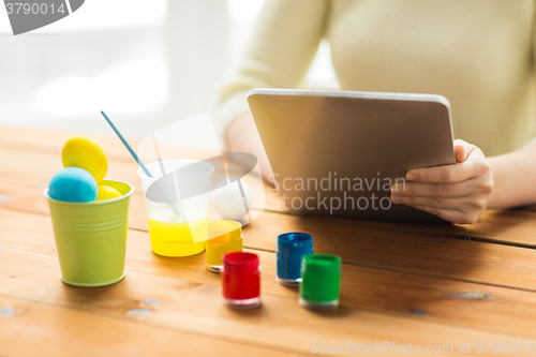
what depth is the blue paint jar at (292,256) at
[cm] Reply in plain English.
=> About 75.4cm.
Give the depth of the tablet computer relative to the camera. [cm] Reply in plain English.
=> Around 84.0cm.
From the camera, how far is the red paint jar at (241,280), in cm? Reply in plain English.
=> I'd estimate 70.9cm.
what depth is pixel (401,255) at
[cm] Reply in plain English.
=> Depth: 83.7cm.
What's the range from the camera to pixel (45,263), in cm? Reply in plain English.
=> 81.1cm, roughly.
